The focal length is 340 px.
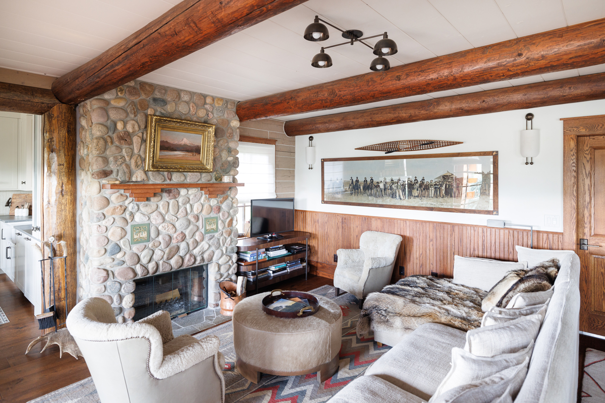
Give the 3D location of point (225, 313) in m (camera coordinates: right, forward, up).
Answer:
(-0.86, 3.74, -1.24)

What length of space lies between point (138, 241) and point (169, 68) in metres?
1.65

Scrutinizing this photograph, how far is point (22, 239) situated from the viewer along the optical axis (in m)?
3.93

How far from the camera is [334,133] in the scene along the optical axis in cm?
514

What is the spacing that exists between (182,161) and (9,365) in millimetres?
2194

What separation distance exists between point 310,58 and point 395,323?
2.26 m

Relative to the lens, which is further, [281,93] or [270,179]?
[270,179]

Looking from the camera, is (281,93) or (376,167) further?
(376,167)

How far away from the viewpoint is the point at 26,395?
7.55 ft

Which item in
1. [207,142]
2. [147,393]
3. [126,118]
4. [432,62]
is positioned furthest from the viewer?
[207,142]

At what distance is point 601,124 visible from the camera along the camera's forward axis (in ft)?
10.2

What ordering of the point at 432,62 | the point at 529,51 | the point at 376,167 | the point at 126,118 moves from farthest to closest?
the point at 376,167 → the point at 126,118 → the point at 432,62 → the point at 529,51

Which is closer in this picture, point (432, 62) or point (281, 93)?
point (432, 62)

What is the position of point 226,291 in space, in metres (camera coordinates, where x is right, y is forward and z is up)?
(-0.86, 3.81, -1.03)

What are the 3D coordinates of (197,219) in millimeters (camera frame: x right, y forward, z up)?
(-1171, 3748, -206)

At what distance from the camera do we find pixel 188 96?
142 inches

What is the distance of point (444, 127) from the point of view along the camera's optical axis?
408cm

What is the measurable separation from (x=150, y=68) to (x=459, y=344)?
9.00ft

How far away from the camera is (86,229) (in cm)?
313

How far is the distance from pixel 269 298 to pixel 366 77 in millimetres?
2074

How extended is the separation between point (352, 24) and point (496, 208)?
276cm

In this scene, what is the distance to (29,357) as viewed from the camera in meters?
2.75

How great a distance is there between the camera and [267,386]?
241 centimetres
